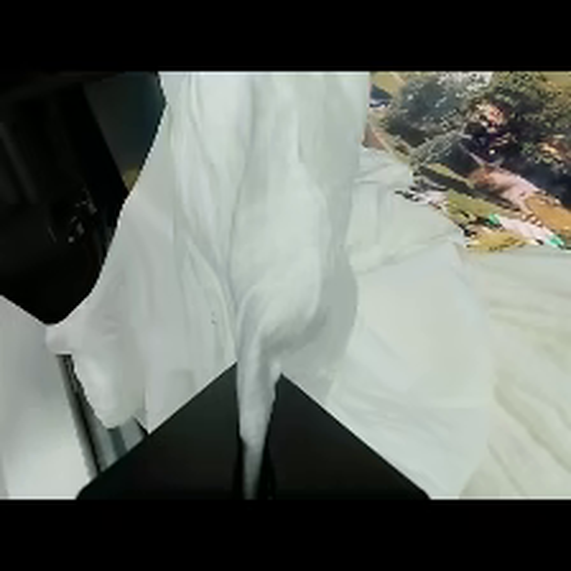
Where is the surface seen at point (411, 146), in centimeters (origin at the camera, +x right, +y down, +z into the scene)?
(14.5, -15.1, 52.0)

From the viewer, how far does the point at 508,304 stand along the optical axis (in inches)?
15.72

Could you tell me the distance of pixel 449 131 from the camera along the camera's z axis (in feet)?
1.704

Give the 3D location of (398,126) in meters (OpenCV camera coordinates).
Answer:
(0.138, -0.174, 0.536)

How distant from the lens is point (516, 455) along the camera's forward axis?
34.8 cm

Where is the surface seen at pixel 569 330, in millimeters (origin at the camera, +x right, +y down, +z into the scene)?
(208, 9, 379)

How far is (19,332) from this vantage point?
0.507m

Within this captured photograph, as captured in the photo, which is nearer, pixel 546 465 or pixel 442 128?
pixel 546 465

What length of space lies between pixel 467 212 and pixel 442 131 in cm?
9.9

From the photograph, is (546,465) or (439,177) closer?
(546,465)

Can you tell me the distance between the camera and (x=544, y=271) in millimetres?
405

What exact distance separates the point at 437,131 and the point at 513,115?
2.50 inches

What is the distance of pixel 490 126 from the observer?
0.510 meters

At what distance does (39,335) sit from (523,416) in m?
0.378

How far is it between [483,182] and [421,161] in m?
0.055

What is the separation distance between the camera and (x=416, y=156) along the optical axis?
51.1cm

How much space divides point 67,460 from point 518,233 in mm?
377

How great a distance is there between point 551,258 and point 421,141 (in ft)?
0.557

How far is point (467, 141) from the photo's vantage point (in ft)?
1.667

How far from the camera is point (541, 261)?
1.350 feet
